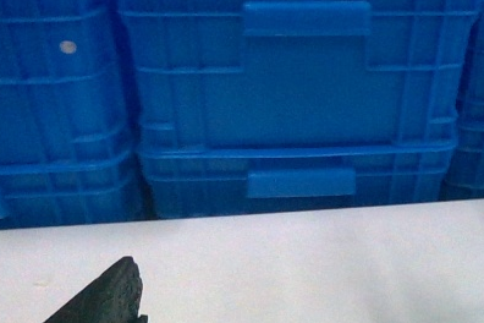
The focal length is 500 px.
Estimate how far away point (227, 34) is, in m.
0.416
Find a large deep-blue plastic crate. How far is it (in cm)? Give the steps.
Position in the image: (314, 55)
Edges: (130, 41), (467, 36)
Size in the image = √((467 - 130)² + (41 - 36)²) = 337 px
Physical size ≈ 29.4 cm
Distance = focal length · physical size / size in the image = 500 · 29.4 / 337 = 43.6 cm
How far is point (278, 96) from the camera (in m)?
0.451
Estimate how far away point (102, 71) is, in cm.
41.8
